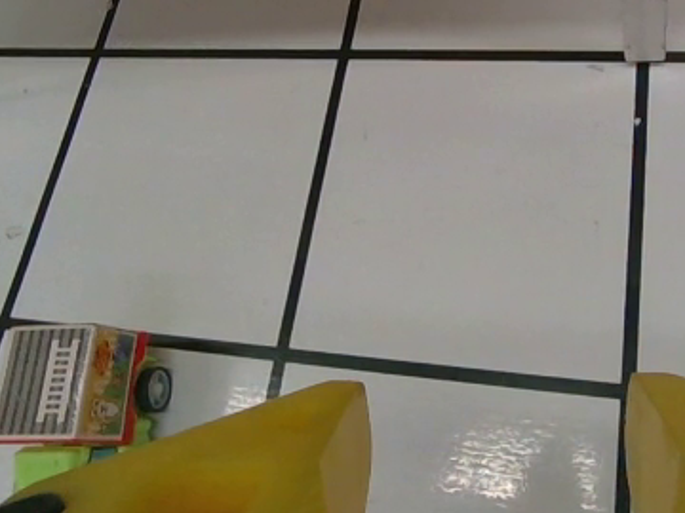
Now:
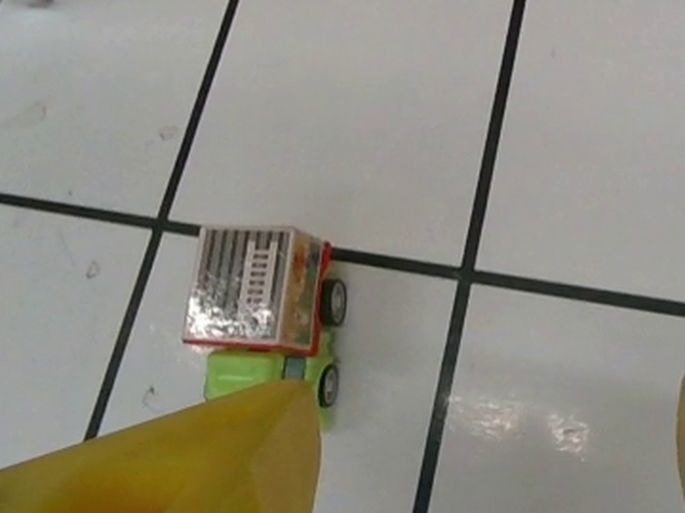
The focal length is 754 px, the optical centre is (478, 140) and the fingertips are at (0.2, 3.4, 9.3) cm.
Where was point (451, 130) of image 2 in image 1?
[272, 213]
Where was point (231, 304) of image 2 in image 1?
[33, 402]
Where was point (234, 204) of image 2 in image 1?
[71, 298]
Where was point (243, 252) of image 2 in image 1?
[47, 351]
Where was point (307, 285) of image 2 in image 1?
[115, 377]
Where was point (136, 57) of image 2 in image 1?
out of view
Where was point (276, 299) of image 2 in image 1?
[75, 394]
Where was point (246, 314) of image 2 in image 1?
[46, 411]
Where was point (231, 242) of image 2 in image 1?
[36, 341]
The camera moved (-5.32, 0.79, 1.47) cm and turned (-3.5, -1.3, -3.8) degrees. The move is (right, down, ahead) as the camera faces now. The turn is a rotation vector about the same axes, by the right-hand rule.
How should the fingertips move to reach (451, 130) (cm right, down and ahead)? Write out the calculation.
Match in image 1: (272, 213)
Lens distortion: small
Corrected for the turn = (272, 213) rotated by (3.5, 1.3, 3.8) degrees = (288, 153)
Parallax in x = 288 - 451 = -163 px
Pixels from centre = 288 - 478 = -190 px
Depth = (focal length * move right - pixels from centre * move ahead) / parallax = (754 * (-5.32) - (-190) * 1.47) / (-163) = (-4011.28 - (-279.3)) / (-163) = -3731.98 / (-163) = 22.9 cm
Right of the camera = (x - centre x) * depth / focal length = (451 - 478) * 22.9 / 754 = -0.8 cm
Down from the camera = (y - centre y) * depth / focal length = (130 - 140) * 22.9 / 754 = -0.3 cm
Offset = (right, down, depth) - fingertips = (-0.8, -0.3, 22.9) - (0.2, 3.4, 9.3) = (-1.0, -3.7, 13.6) cm
If I closed now, would that point be between the fingertips? no
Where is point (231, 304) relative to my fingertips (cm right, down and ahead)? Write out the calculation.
Match in image 1: (33, 402)
Lens distortion: small
Corrected for the turn = (33, 402) rotated by (3.5, 1.3, 3.8) degrees = (49, 320)
Parallax in x = 49 - 231 = -182 px
Pixels from centre = 49 - 478 = -429 px
Depth = (focal length * move right - pixels from centre * move ahead) / parallax = (754 * (-5.32) - (-429) * 1.47) / (-182) = (-4011.28 - (-630.63)) / (-182) = -3380.65 / (-182) = 18.6 cm
Right of the camera = (x - centre x) * depth / focal length = (231 - 478) * 18.6 / 754 = -6.1 cm
Down from the camera = (y - centre y) * depth / focal length = (304 - 140) * 18.6 / 754 = 4.0 cm
Offset = (right, down, depth) - fingertips = (-6.1, 4.0, 18.6) - (0.2, 3.4, 9.3) = (-6.3, 0.6, 9.3) cm
If I closed now, would that point be between the fingertips? no
